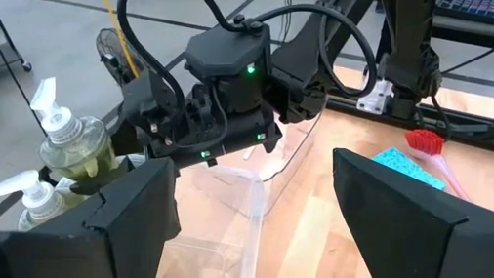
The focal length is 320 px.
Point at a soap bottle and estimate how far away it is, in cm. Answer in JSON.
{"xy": [76, 152], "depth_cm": 28.4}
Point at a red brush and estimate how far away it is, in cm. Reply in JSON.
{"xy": [426, 142], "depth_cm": 55.8}
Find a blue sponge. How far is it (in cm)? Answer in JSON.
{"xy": [391, 157], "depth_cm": 55.7}
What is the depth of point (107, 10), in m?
3.48
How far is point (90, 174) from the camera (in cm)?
29.6
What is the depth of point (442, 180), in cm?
53.1
